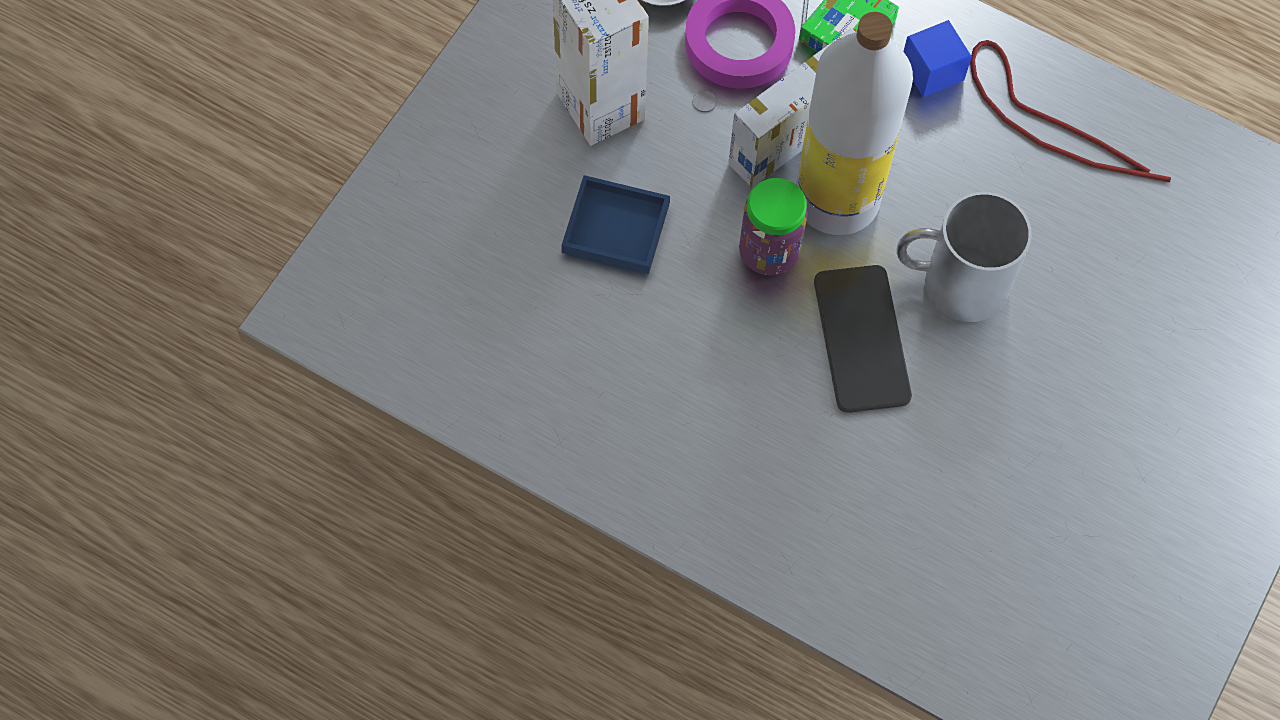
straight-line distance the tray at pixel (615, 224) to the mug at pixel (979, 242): 0.37 m.
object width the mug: 0.12 m.
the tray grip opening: 0.09 m.
